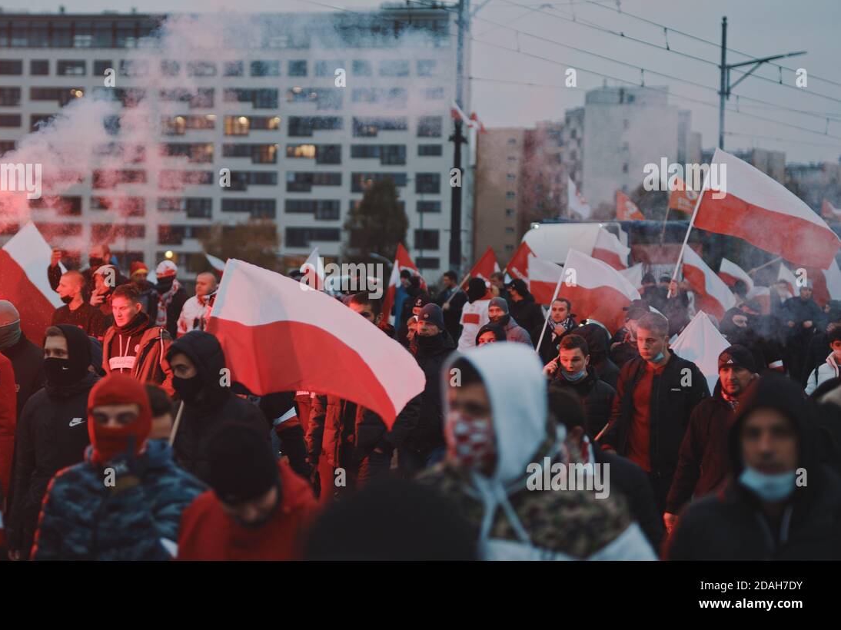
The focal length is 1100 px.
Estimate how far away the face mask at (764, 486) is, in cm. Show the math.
Edge pixels: (738, 480), (796, 485)
Real size: about 18.5 cm
Size in the image = sqrt((796 - 738)^2 + (485 - 480)^2) = 58 px
Depth = focal length * real size / size in the image = 1100 * 18.5 / 58 = 350.9 cm
